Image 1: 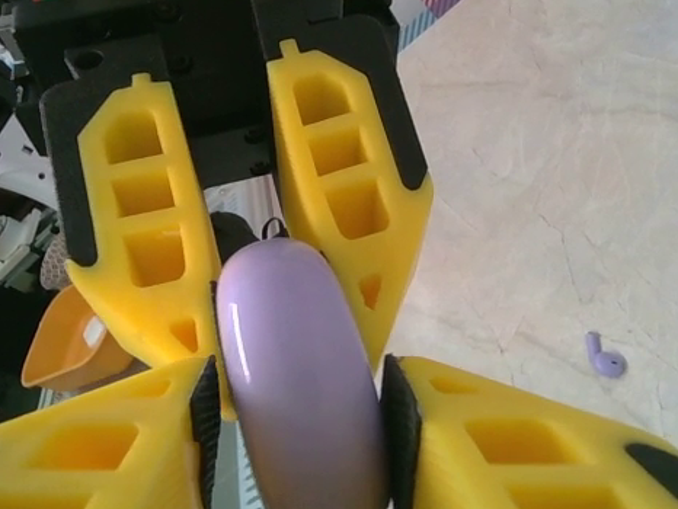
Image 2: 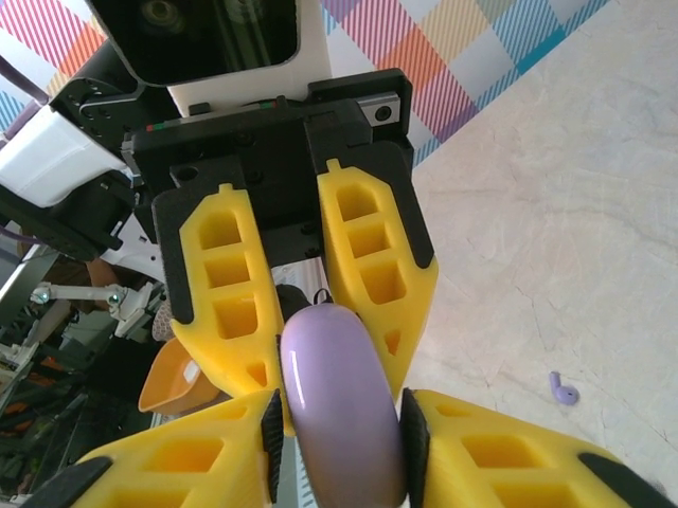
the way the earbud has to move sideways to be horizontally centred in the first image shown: left.
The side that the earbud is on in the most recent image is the right.
